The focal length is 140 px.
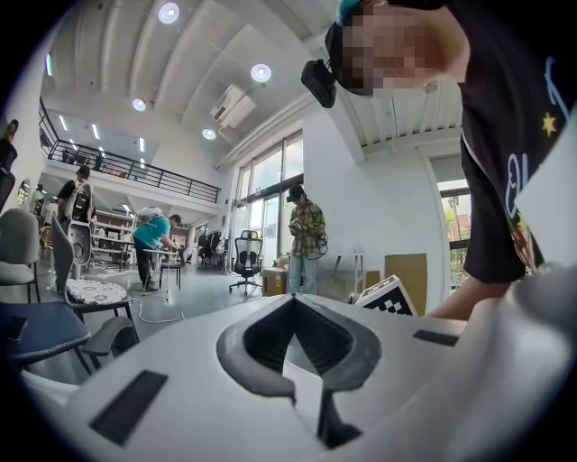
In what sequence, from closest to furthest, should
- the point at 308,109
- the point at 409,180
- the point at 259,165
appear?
the point at 409,180 < the point at 308,109 < the point at 259,165

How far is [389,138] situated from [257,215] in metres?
3.789

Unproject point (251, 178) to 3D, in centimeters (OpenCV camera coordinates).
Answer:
(-145.4, -181.6, 470.4)

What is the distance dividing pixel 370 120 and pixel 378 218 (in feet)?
4.911

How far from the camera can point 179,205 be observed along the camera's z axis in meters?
4.280

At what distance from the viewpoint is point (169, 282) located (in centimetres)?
202.6

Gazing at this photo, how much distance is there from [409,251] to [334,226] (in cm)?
123.5

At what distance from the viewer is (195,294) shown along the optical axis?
5.724 feet

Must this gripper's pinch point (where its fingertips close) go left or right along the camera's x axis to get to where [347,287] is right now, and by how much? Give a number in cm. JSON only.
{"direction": "right", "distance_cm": 86.3}

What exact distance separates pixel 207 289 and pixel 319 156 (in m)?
3.459

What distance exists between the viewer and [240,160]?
192.40 inches

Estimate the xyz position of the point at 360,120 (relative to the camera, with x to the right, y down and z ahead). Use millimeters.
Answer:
(1011, -1568, 1550)

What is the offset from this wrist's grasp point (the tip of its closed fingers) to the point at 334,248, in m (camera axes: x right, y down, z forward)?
(0.749, 0.305, 2.146)

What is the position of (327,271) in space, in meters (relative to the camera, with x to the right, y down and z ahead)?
(0.611, 0.720, 2.152)

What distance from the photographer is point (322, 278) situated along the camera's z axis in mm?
2183

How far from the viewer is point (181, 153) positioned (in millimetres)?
4275

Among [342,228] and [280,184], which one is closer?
[342,228]

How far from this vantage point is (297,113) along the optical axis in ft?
10.694

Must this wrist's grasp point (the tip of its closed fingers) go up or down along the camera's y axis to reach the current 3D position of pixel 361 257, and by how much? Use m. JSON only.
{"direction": "down", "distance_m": 0.346}

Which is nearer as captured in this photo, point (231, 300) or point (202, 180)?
point (231, 300)

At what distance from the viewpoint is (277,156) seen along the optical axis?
13.416ft

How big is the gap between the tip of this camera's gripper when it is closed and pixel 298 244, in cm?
153.8

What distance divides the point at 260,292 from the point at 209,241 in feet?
10.972

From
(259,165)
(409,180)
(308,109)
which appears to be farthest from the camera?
(259,165)

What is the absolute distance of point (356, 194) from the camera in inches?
84.22

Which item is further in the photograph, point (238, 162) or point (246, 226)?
point (238, 162)

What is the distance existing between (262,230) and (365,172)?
9.646 ft
